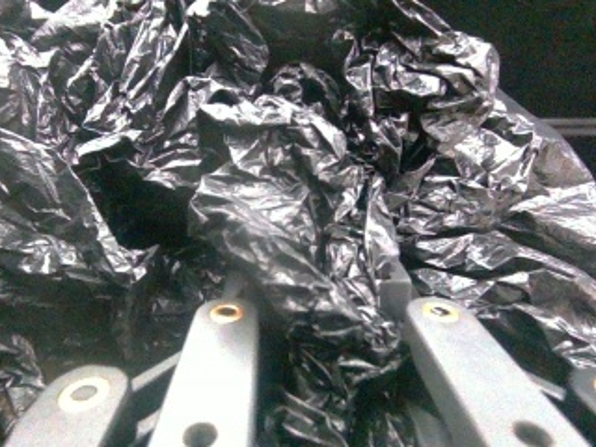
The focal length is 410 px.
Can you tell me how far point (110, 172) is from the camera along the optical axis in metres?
0.130

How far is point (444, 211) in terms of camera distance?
13.5cm

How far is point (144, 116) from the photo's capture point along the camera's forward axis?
14.2cm

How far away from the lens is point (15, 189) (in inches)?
4.45

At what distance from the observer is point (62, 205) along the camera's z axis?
0.364 feet

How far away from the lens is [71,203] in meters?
0.111

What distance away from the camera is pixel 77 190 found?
0.112 metres
